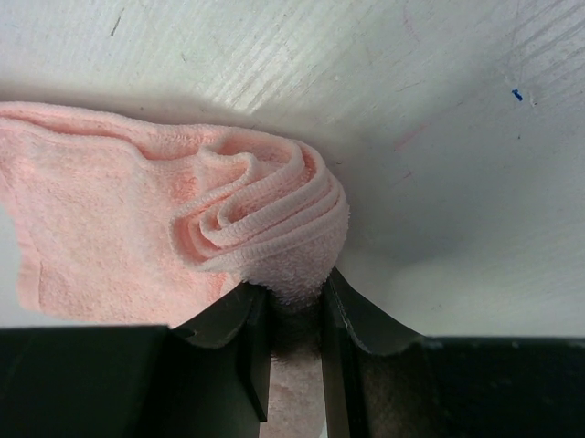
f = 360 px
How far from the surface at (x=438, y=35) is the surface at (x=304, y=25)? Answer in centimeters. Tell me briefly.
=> That's roughly 4.0 centimetres.
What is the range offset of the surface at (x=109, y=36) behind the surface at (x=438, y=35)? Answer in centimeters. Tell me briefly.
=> Around 3.6 centimetres, I think.
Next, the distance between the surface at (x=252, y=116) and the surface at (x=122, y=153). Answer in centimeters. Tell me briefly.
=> I'd say 7.1 centimetres.
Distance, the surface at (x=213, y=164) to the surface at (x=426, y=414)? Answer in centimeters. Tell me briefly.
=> They're about 11.7 centimetres apart.
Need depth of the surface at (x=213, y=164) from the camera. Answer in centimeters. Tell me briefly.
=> 13.7 centimetres from the camera.
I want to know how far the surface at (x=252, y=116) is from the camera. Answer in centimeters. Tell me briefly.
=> I'd estimate 13.8 centimetres.
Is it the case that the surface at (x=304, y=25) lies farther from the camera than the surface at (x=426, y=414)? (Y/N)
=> Y
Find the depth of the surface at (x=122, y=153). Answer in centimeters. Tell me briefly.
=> I'd say 16.6 centimetres.
